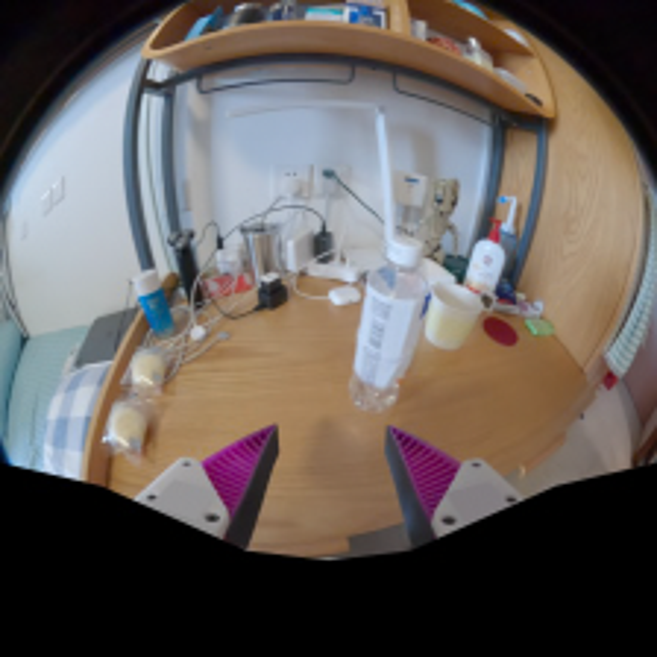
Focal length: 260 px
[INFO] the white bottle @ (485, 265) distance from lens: 46.7 centimetres.
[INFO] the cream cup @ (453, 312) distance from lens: 34.3 centimetres.
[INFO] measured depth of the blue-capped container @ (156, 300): 34.0 centimetres.
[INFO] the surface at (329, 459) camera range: 25.6 centimetres.
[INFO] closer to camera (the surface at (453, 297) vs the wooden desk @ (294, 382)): The wooden desk @ (294, 382).
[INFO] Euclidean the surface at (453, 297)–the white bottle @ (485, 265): 15.7 centimetres.
